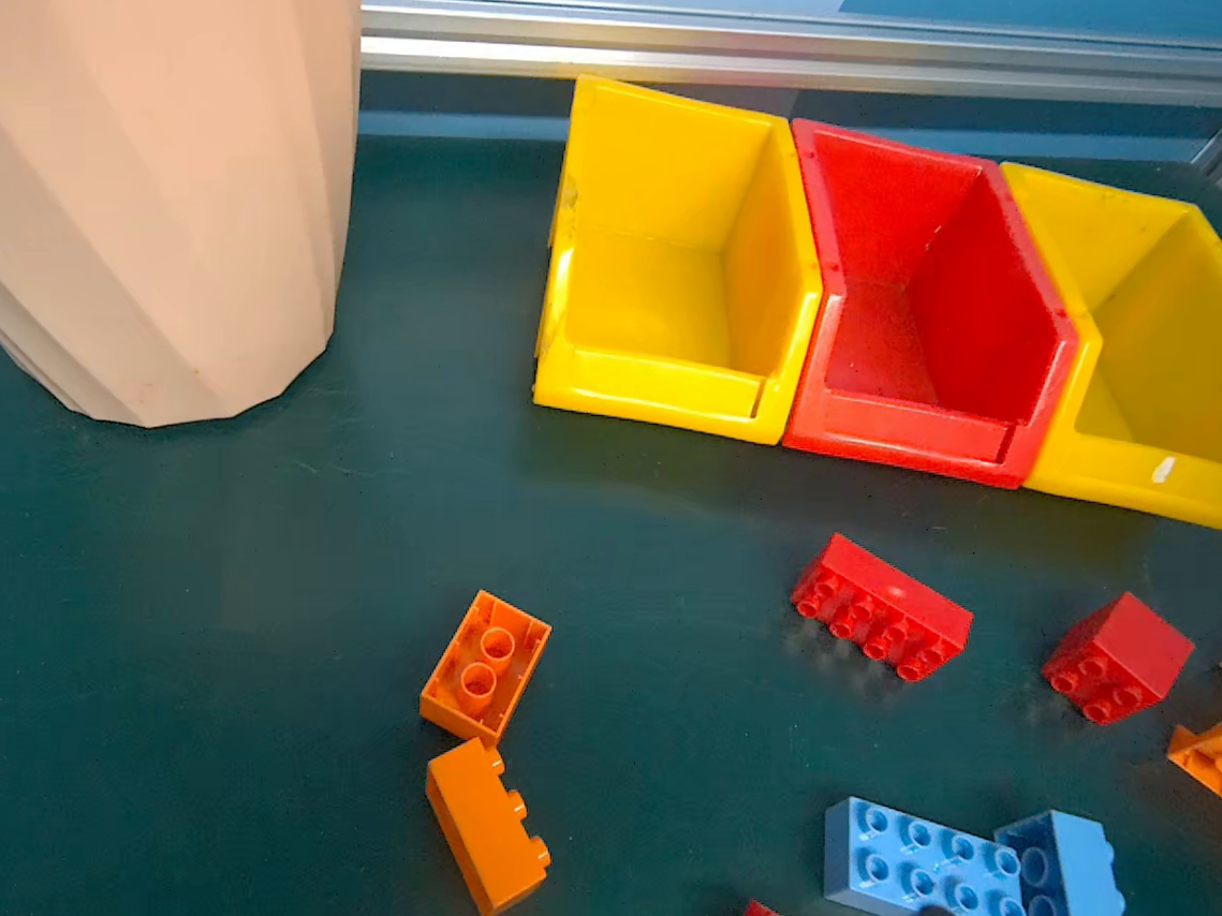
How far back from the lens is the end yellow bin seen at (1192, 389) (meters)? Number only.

0.379

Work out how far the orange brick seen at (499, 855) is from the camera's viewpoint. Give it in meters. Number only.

0.229

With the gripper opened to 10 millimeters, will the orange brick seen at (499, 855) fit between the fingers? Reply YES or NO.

NO

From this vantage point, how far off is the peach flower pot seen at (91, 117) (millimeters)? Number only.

201

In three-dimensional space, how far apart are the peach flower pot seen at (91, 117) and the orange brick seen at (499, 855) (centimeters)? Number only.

23.5

